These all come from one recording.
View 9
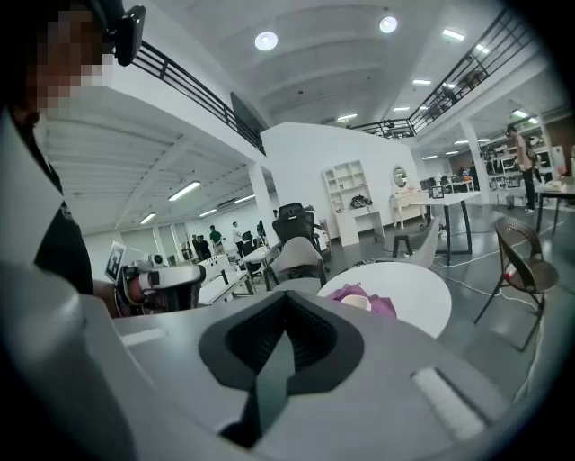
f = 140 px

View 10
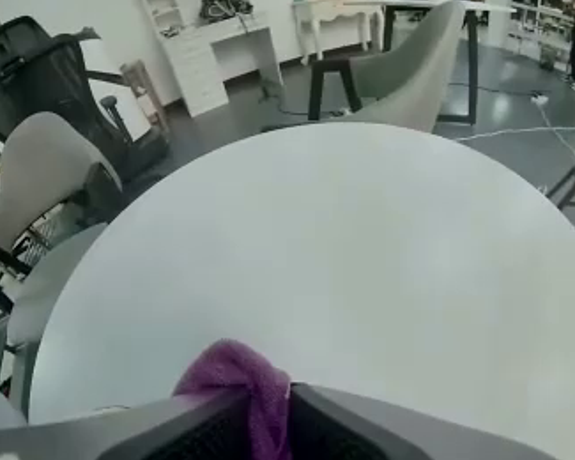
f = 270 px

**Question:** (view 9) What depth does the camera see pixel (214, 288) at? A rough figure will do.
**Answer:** Around 1.3 m.

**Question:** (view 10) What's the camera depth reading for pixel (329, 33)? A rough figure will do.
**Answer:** Around 3.0 m.

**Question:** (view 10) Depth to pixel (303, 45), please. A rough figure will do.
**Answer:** Around 3.0 m.

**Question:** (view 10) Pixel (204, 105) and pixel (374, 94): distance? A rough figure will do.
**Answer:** Around 2.2 m.

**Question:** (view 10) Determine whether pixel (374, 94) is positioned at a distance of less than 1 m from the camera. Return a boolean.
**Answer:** True

